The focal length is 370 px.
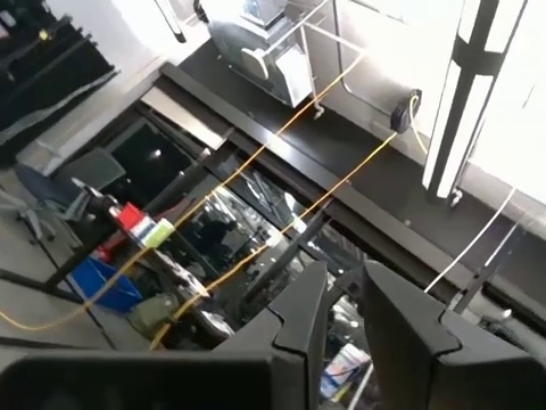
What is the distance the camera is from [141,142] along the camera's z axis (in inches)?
181.40

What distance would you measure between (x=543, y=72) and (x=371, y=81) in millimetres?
1437

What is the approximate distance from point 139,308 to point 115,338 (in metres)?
0.559

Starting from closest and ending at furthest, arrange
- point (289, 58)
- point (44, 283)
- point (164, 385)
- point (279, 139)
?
point (164, 385) < point (44, 283) < point (289, 58) < point (279, 139)

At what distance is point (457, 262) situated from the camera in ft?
10.635

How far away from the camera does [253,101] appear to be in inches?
171.69

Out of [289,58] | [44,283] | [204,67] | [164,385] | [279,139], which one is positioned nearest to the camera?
[164,385]

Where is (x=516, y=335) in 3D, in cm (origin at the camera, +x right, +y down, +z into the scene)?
(214.3, 114.5, 303.4)

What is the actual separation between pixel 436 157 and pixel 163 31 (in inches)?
137.57

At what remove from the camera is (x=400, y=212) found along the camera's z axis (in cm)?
351.5

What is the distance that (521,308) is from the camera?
3.009 metres

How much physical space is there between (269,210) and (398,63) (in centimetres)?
200.7

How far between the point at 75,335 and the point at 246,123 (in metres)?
2.644

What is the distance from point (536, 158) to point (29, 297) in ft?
12.456

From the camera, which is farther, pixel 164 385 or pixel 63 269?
pixel 63 269

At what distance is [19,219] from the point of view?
3764mm

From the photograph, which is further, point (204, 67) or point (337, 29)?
point (204, 67)

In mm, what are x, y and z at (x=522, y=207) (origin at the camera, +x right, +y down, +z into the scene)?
(2207, 24, 3066)

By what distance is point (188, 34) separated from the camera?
440.0 centimetres

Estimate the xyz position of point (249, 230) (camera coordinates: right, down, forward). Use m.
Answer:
(-0.247, 0.281, 4.094)

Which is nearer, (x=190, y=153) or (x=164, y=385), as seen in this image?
(x=164, y=385)

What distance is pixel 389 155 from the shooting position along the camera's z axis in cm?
377.4

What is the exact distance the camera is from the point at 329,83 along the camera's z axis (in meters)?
3.794
